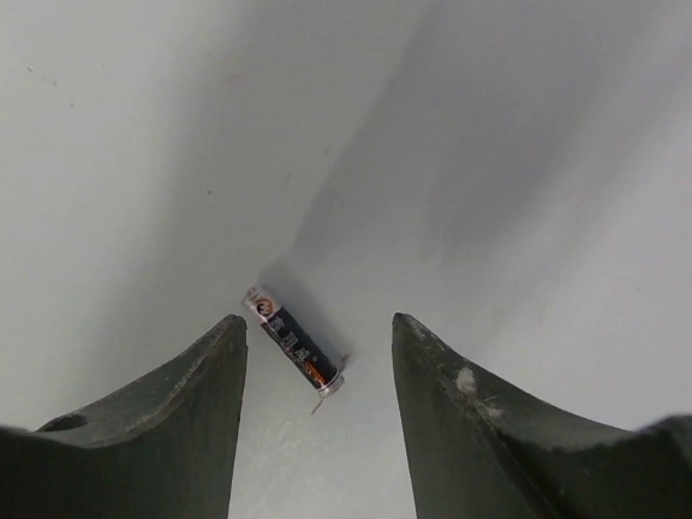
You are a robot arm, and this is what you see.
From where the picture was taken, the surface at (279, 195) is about 162 mm away.
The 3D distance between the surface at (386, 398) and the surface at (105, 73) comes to 138 mm.
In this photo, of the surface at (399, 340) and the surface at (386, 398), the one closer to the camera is the surface at (399, 340).
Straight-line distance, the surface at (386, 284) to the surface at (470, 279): 27 mm.
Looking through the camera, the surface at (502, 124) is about 157 mm away.
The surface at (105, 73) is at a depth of 154 mm.
